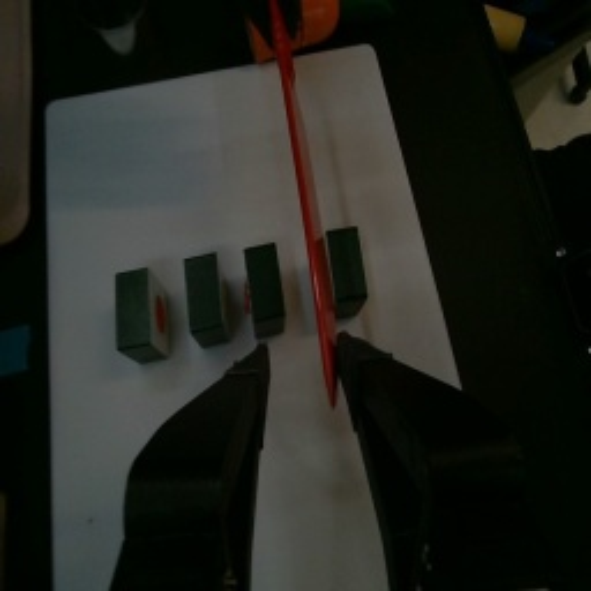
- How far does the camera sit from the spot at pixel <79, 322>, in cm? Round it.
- around 21 cm
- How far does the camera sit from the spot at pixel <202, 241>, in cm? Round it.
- around 22 cm
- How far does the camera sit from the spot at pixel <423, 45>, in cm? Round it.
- around 27 cm
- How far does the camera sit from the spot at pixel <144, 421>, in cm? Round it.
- around 19 cm
